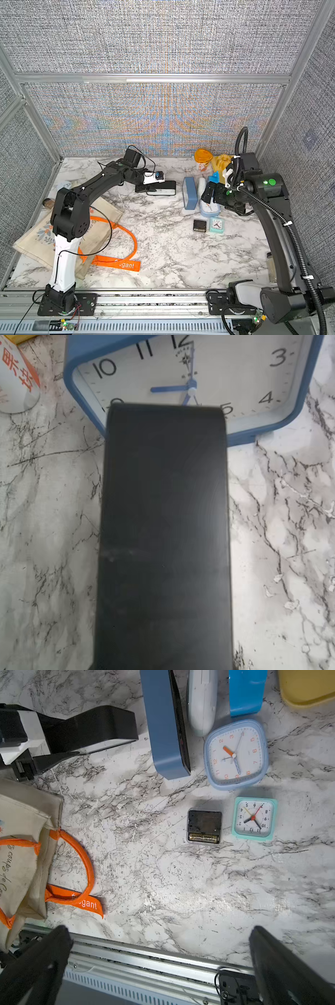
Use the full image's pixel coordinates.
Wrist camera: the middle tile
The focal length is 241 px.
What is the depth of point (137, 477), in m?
0.074
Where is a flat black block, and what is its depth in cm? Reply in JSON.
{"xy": [163, 551], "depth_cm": 7.0}
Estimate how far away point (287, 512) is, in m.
0.181
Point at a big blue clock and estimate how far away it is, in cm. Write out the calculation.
Pixel: (197, 363)
Opposite edges: (63, 377), (311, 377)
Size in the image = 311 − 63 = 248 px
True size ≈ 14.7 cm
Distance = focal length × true size ÷ size in the image = 241 × 14.7 ÷ 248 = 14.3 cm
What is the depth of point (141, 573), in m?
0.069
